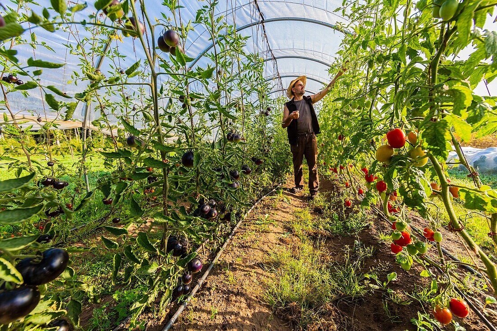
### How much is the width of the man @ (x=304, y=130)? A rough figure will do. Tell me briefly.
Somewhere near 2 feet.

### width check, the brown trousers @ (x=311, y=159) vs 0.54 feet: is it wider
Answer yes or no.
yes

### What would a ruler say the dark sleeveless vest @ (x=293, y=122) is, lengthwise? A rough figure will do. Answer in a sentence.
It comes to about 2 feet.

